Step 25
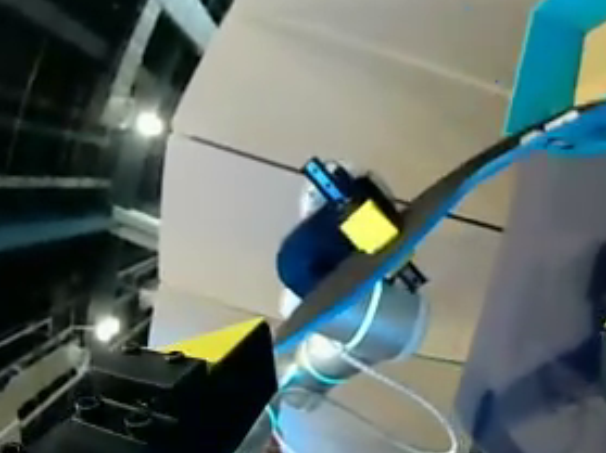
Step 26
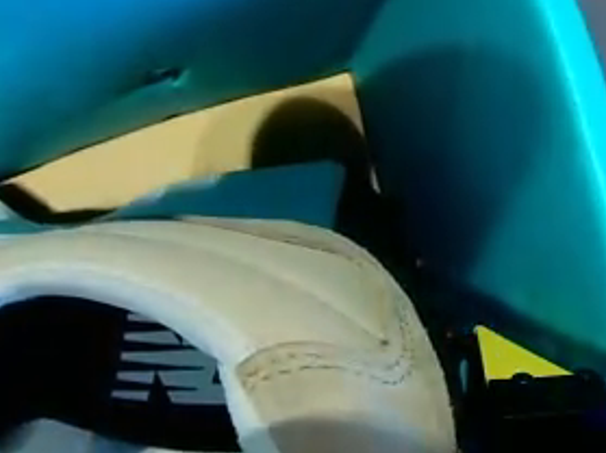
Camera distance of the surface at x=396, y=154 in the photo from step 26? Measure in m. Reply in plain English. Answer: 0.16 m.
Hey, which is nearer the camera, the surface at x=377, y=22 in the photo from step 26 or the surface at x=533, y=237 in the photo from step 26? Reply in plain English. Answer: The surface at x=533, y=237 in the photo from step 26 is closer.
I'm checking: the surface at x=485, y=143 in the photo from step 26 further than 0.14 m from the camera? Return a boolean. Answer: false
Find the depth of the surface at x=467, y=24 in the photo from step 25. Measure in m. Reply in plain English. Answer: Somewhere near 1.82 m.
